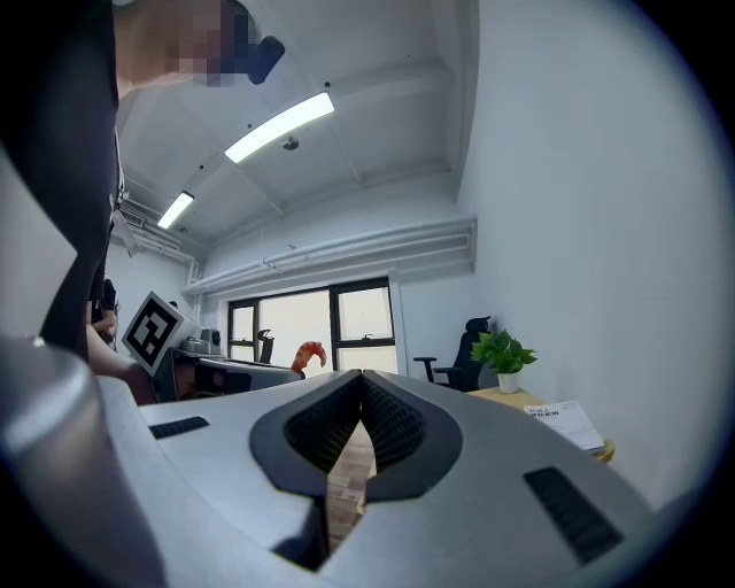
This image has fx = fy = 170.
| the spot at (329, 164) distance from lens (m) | 2.1 |
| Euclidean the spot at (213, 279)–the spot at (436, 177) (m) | 4.0 |
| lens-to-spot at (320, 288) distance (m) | 2.7 |
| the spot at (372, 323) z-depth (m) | 2.4 |
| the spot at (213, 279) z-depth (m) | 2.5 |
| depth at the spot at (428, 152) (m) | 2.0 |
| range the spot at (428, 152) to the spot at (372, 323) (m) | 2.6 |
